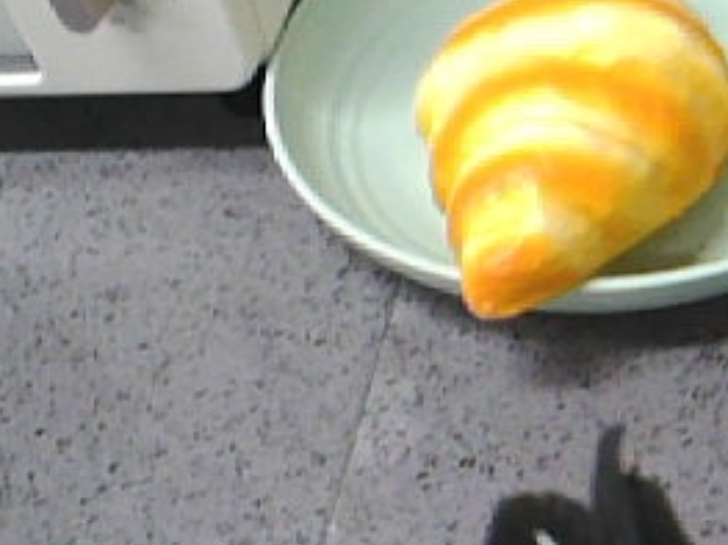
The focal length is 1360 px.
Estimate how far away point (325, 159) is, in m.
0.380
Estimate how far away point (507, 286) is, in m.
0.295
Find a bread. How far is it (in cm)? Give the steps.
Location: (582, 114)
Edge pixels: (439, 204), (707, 32)
Apparent size = √((707 - 439)² + (204 - 32)²) = 318 px
Actual size ≈ 7.6 cm
Distance from the camera = focal length · actual size / apparent size = 1360 · 7.6 / 318 = 32.5 cm
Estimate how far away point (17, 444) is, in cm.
33.6
